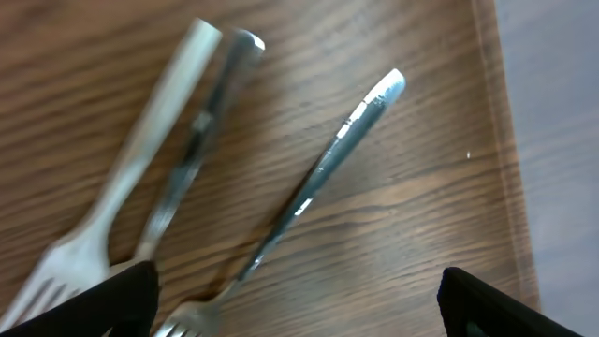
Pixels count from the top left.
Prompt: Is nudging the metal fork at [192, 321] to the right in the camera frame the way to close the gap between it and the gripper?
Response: yes

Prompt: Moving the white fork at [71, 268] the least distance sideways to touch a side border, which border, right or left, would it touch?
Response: left

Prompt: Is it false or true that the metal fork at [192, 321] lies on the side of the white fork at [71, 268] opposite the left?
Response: true

